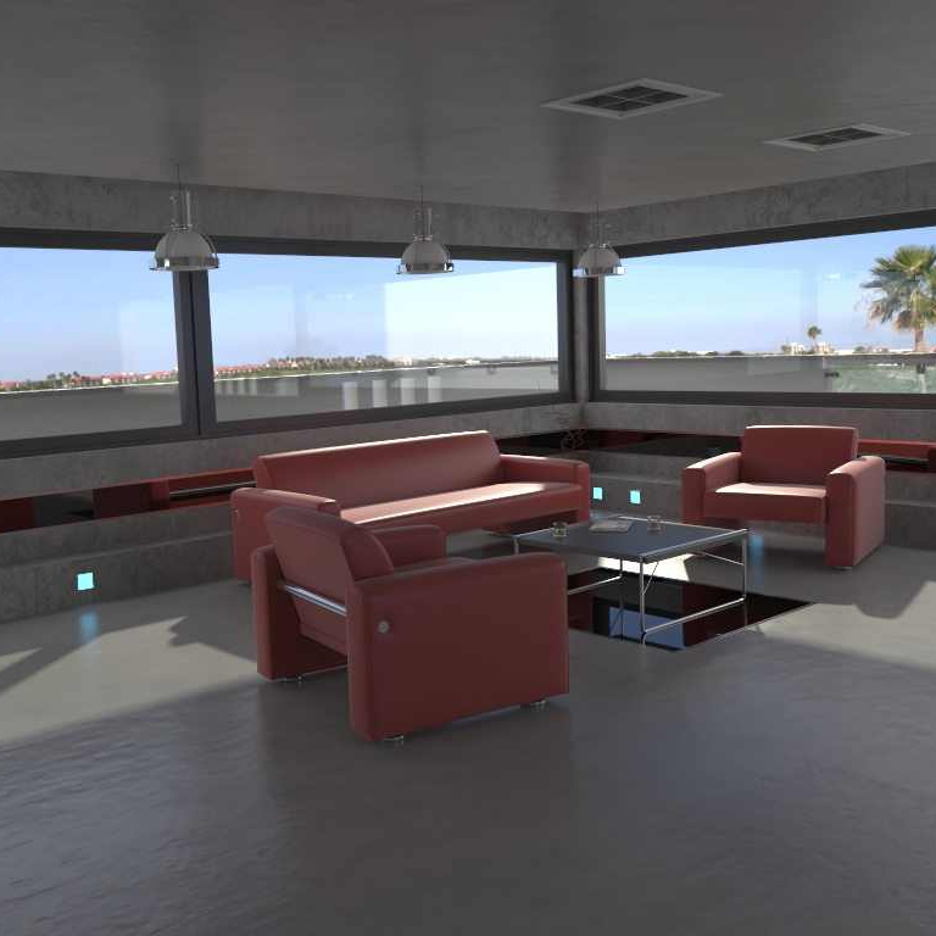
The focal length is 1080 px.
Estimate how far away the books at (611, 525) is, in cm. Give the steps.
Opposite edges: (590, 525), (632, 525)
True size ≈ 25.9 cm
Size in the image = 632 − 590 = 42 px
Depth = focal length × true size / size in the image = 1080 × 25.9 / 42 = 666.0 cm
